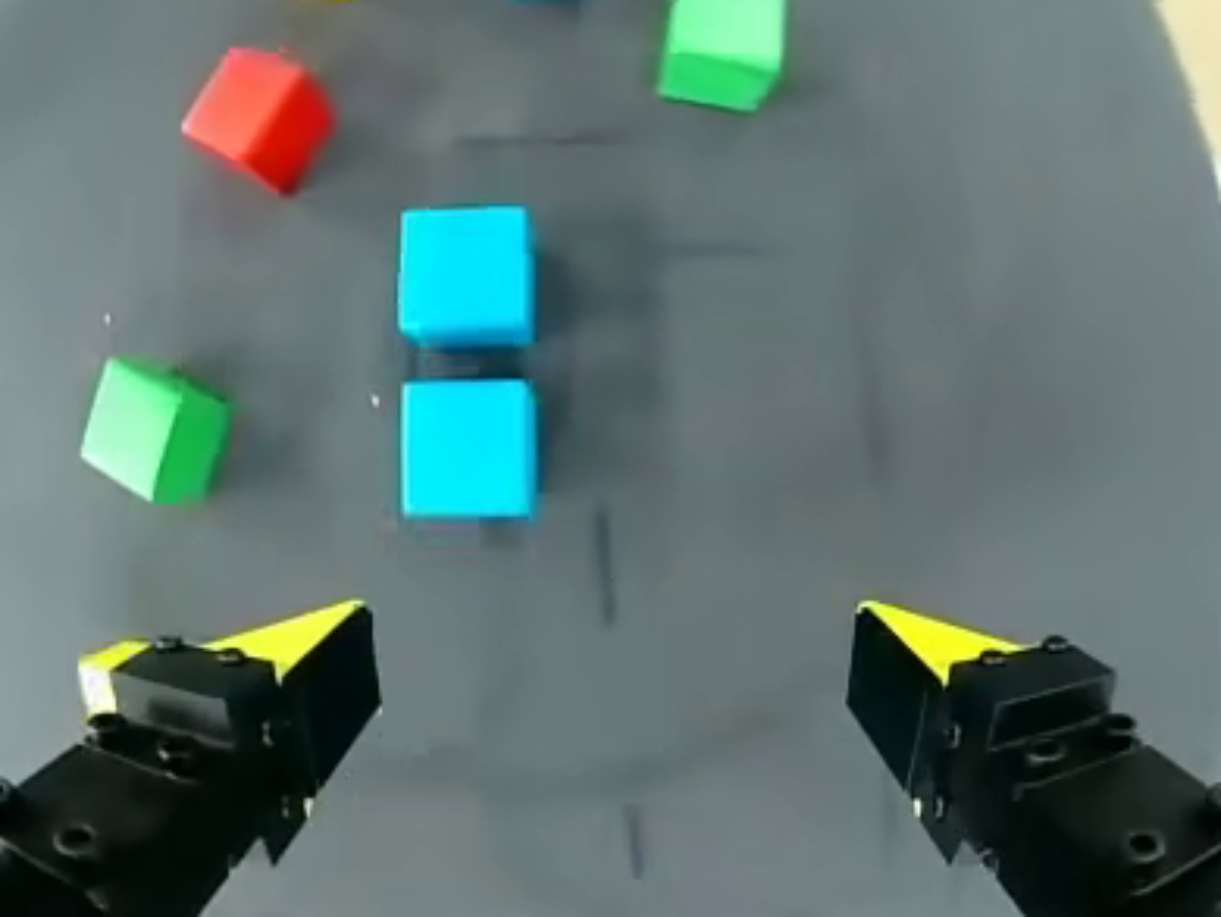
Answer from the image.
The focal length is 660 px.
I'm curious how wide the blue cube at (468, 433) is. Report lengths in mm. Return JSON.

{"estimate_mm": 31}

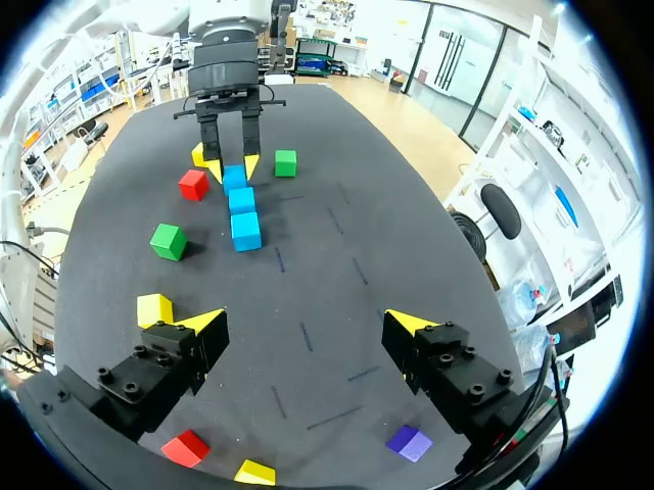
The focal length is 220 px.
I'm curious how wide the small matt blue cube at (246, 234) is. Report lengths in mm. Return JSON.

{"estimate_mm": 28}

